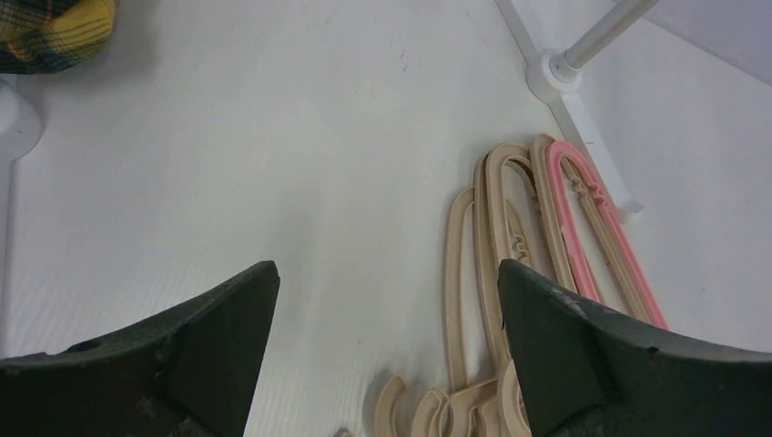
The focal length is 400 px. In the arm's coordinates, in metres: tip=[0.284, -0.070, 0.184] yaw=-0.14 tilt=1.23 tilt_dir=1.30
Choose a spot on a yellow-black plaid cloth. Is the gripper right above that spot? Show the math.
Yellow-black plaid cloth: at (55, 31)
Where the gripper would land: (314, 312)
Gap right in the image ~ -0.170 m
Gap up in the image ~ 0.148 m
Image right, in the arm's axes = (cos(yaw), sin(yaw)) = (cos(-0.14), sin(-0.14)) = (0.990, -0.140)
Image up, in the arm's axes = (-sin(yaw), cos(yaw)) = (0.140, 0.990)
Move = gap right * image right + gap up * image up = -0.170 * (0.990, -0.140) + 0.148 * (0.140, 0.990) = (-0.148, 0.170) m
Target = tip + move = (0.284, -0.070) + (-0.148, 0.170) = (0.136, 0.100) m
Distance to move = sqrt((-0.148)**2 + 0.170**2) = 0.225 m
Lined up (within 0.02 m)? 0.225 >= 0.02, so no
